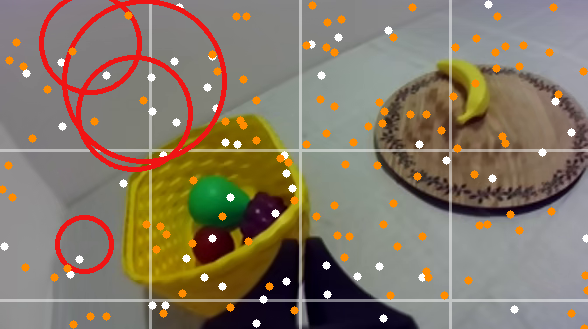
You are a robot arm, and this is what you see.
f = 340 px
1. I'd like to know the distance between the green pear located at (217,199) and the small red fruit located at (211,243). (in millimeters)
50 millimeters.
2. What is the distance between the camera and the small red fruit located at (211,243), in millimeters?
353 millimeters.
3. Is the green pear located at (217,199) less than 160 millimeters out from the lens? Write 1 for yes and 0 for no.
0
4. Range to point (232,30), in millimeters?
586 millimeters.
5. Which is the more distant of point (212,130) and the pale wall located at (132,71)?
The pale wall located at (132,71).
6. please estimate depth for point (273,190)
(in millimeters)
416 millimeters.
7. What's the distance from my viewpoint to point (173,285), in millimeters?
246 millimeters.
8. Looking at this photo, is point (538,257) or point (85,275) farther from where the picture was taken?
Point (85,275).
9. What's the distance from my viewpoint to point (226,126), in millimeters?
420 millimeters.
